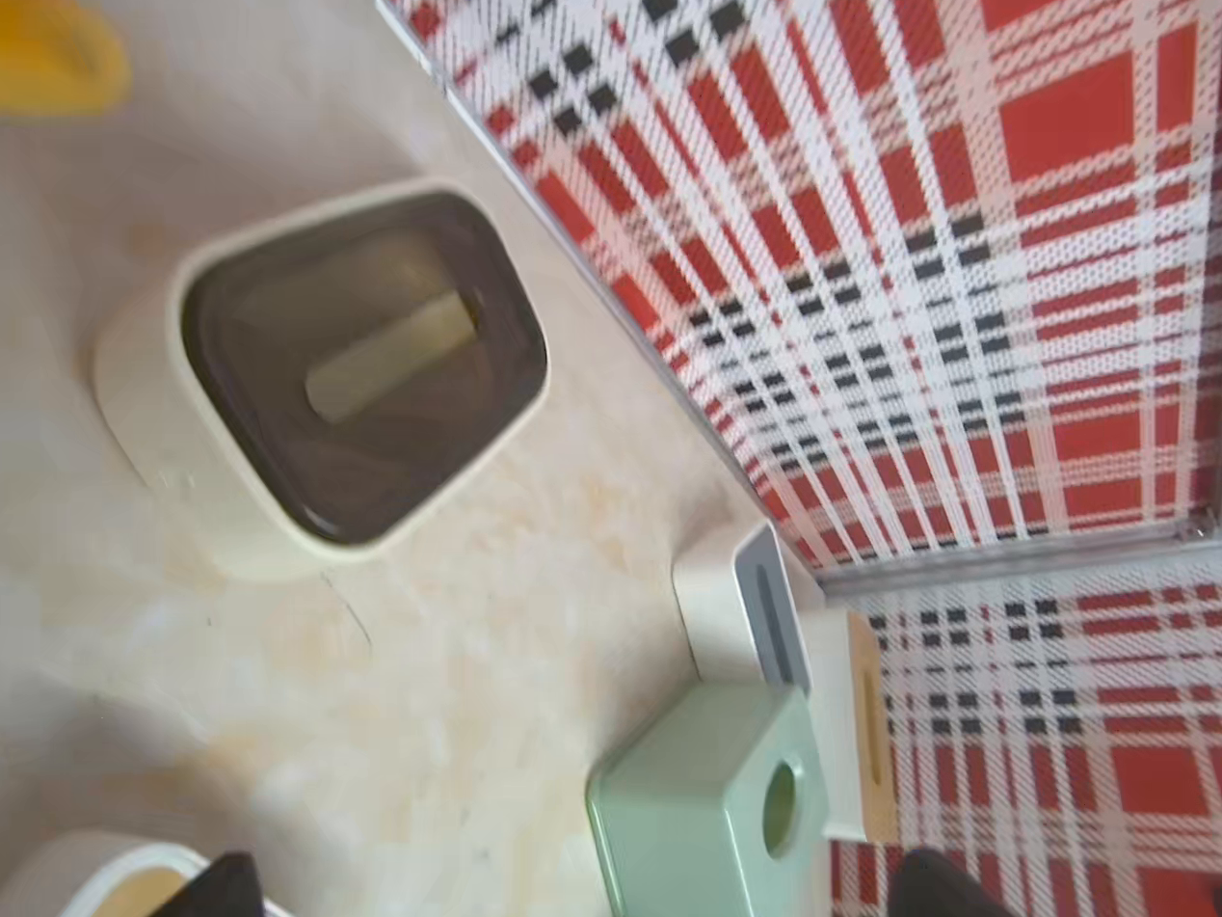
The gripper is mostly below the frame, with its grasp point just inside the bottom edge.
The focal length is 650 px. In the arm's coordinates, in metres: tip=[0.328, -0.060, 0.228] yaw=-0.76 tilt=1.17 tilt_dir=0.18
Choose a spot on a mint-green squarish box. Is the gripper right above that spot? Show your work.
Mint-green squarish box: pixel (709, 800)
Spot straight below the gripper: (115, 841)
Gap right in the picture ≈ 0.308 m
Gap up in the picture ≈ 0.006 m
Picture right, in the arm's axes = (cos(yaw), sin(yaw)) = (cos(-0.76), sin(-0.76)) = (0.725, -0.689)
Picture up, in the arm's axes = (-sin(yaw), cos(yaw)) = (0.689, 0.725)
Move = gap right * picture right + gap up * picture up = 0.308 * (0.725, -0.689) + 0.006 * (0.689, 0.725) = (0.227, -0.208) m
New position = tip + move = (0.328, -0.060) + (0.227, -0.208) = (0.555, -0.268) m
Length of the move = sqrt(0.227^2 + (-0.208)^2) = 0.308 m
Lined up (within 0.02 m)? 0.308 >= 0.02, so no
